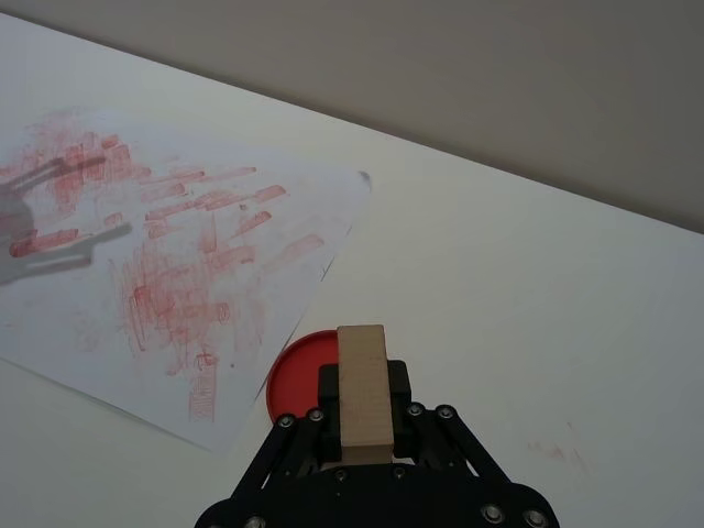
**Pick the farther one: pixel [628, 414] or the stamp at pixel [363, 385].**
Pixel [628, 414].

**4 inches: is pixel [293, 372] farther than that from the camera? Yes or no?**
Yes.

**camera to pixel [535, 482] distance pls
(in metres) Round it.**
Around 0.20 metres.

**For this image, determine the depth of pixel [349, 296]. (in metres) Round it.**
Around 0.26 metres.

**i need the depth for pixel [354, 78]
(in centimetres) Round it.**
Around 34 centimetres.

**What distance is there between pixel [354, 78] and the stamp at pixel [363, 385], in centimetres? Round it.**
Around 26 centimetres.

